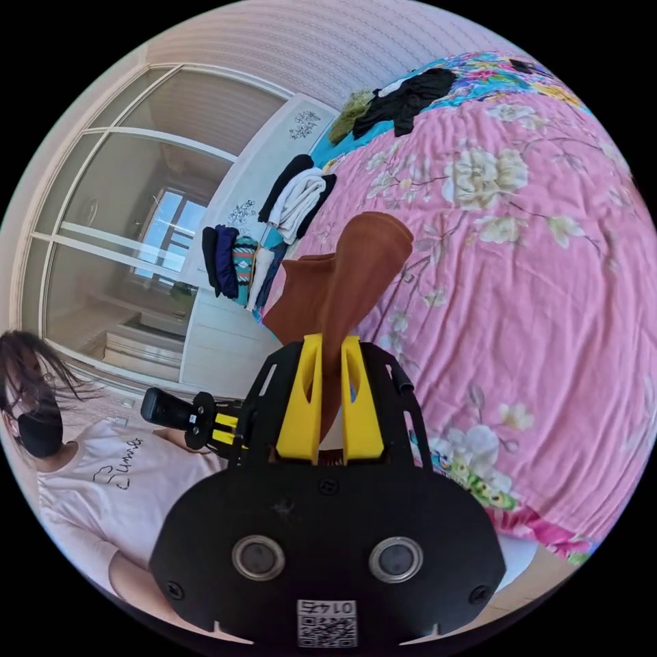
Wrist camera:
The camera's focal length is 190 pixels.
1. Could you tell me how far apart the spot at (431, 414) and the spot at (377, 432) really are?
23.1 centimeters
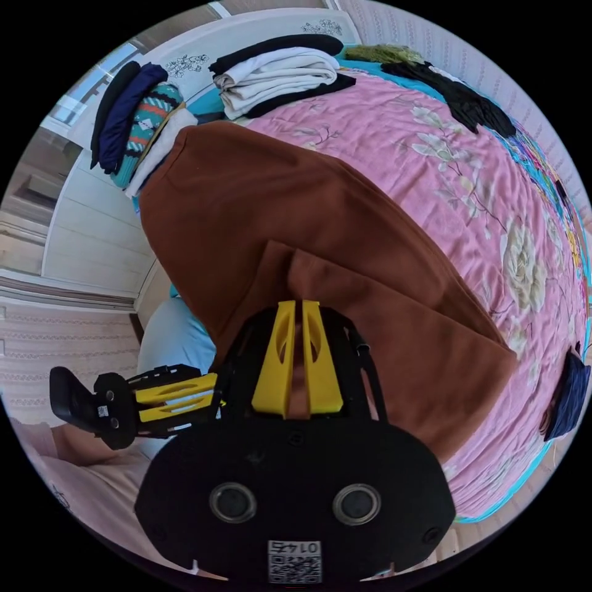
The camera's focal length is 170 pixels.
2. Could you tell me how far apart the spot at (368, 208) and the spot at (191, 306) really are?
30.1 centimeters
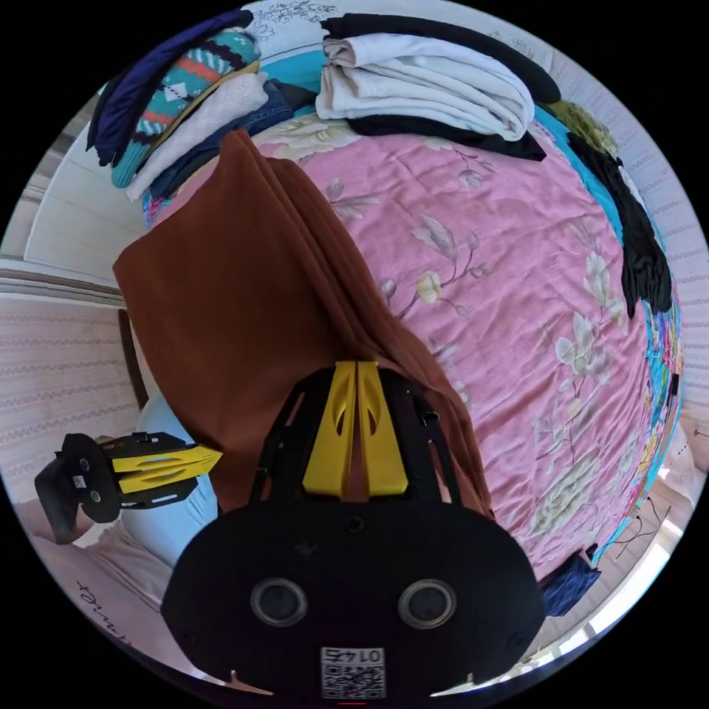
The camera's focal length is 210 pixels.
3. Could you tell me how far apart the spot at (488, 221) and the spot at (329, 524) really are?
32.5 centimeters
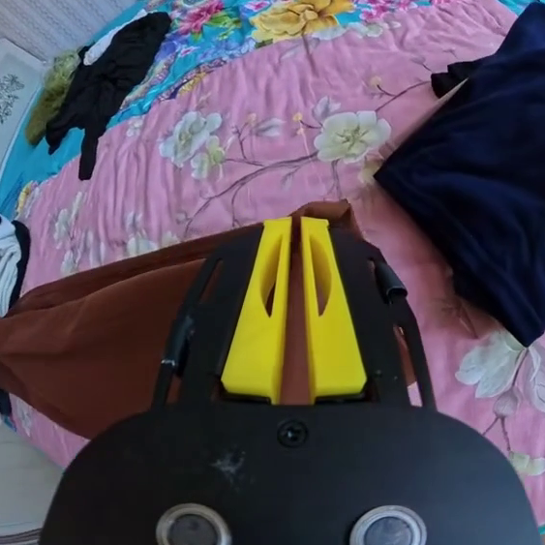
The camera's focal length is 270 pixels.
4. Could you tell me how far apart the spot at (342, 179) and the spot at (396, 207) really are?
8.4 centimeters
